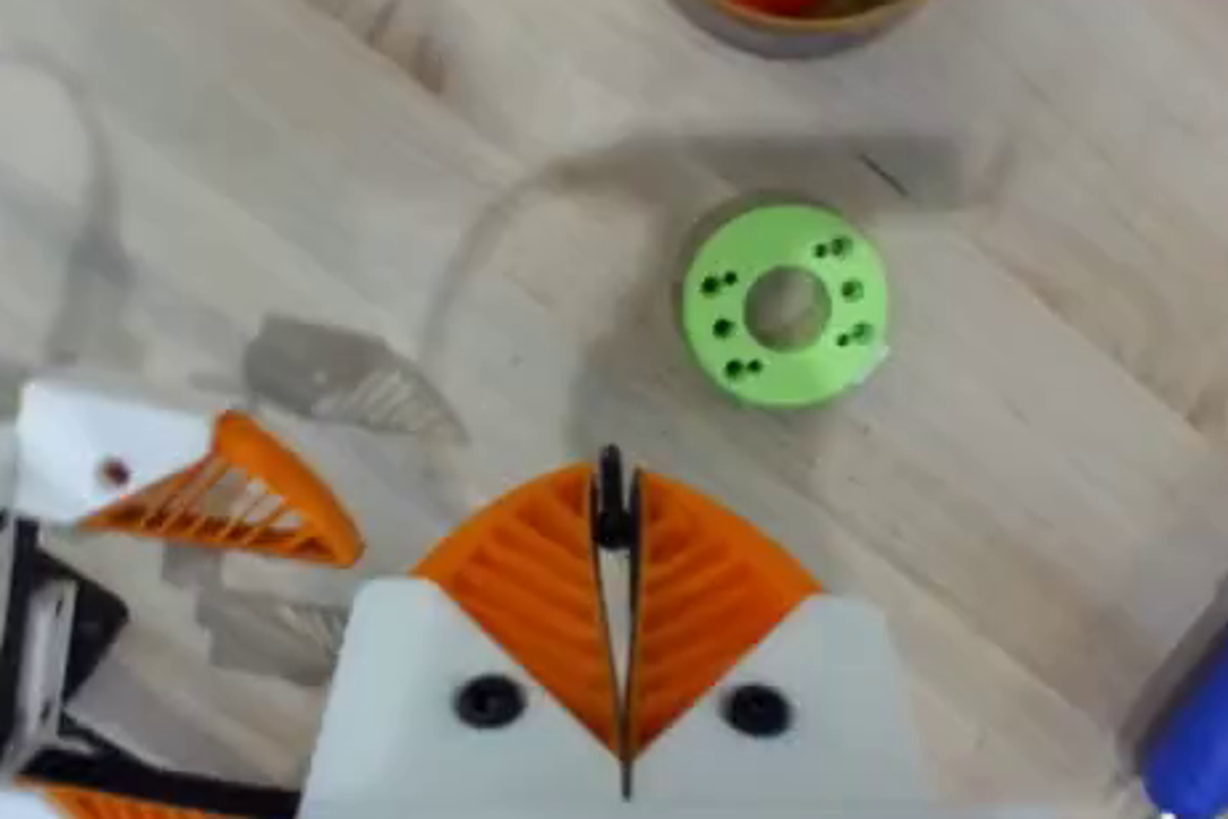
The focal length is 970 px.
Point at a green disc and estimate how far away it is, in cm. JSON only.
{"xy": [785, 235], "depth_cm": 41.3}
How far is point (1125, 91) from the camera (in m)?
0.42
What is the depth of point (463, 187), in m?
0.43
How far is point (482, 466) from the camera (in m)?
0.46
